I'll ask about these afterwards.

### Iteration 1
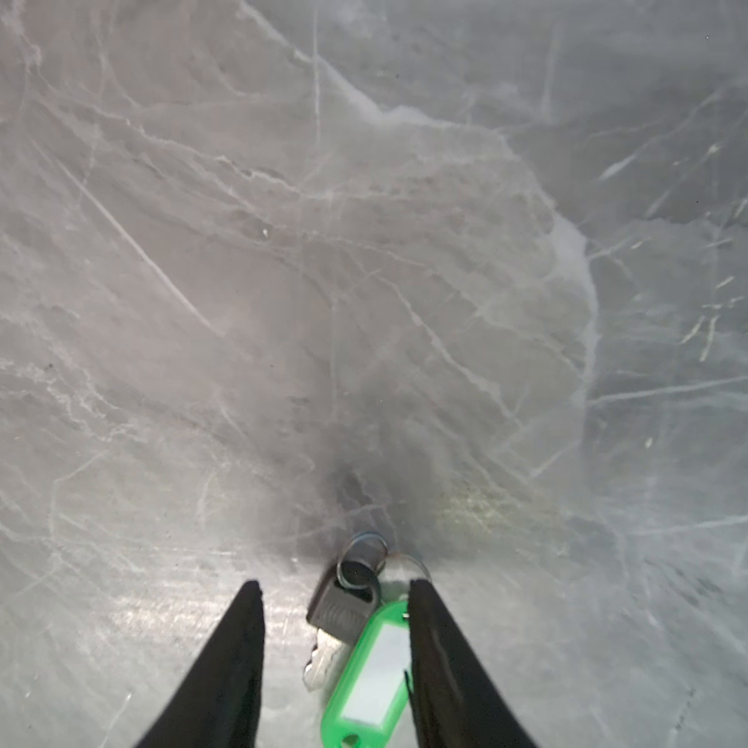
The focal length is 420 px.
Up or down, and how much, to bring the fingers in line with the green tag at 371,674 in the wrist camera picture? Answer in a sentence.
That's 4.4 centimetres down, gripper frame.
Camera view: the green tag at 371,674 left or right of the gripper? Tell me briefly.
Right, I think.

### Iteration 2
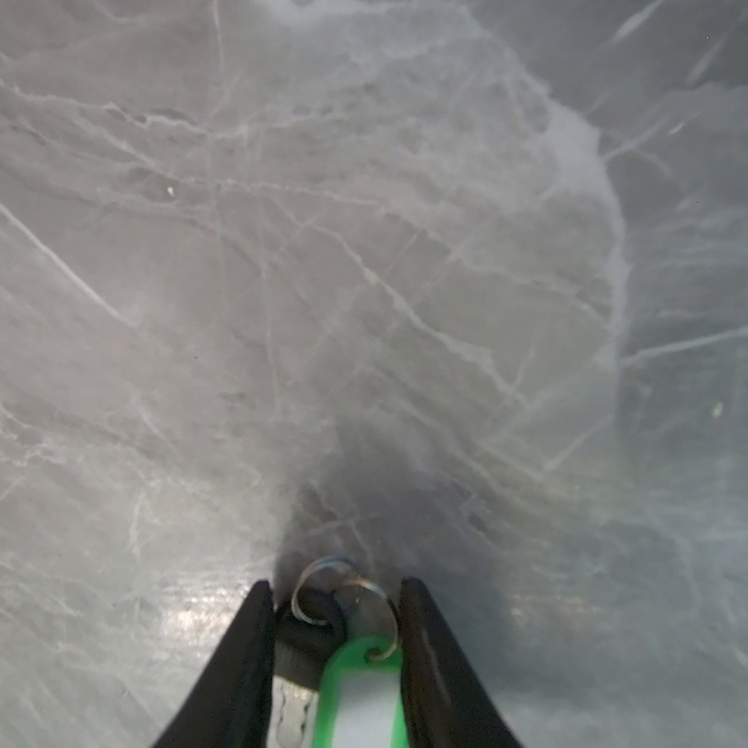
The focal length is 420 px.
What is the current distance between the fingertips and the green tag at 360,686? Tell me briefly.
Something like 1.8 centimetres.

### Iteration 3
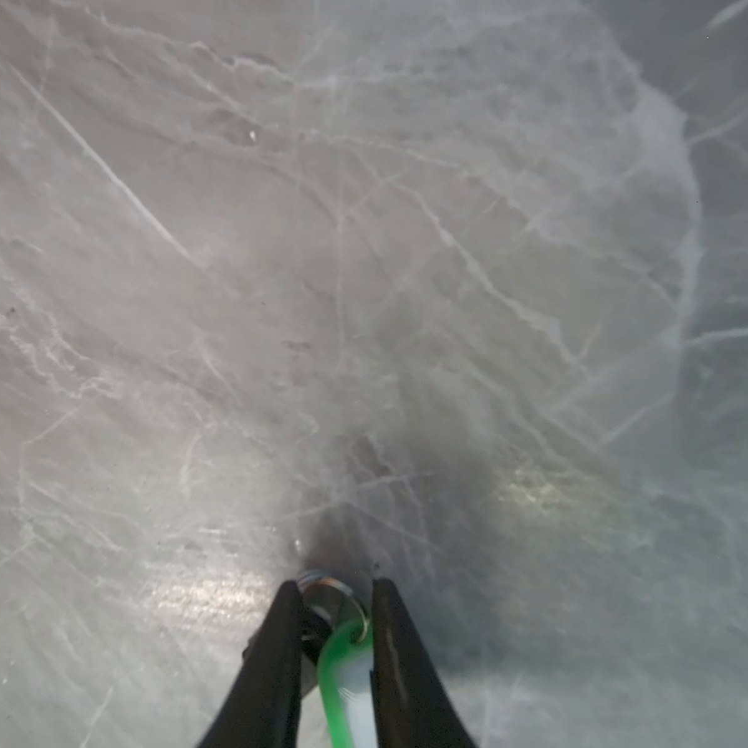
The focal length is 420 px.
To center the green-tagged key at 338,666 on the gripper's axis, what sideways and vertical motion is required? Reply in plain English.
Needs 0.1 centimetres right and 1.3 centimetres down to point at the green-tagged key at 338,666.
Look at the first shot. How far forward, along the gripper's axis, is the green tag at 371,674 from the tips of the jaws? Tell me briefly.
Approximately 0.9 centimetres.
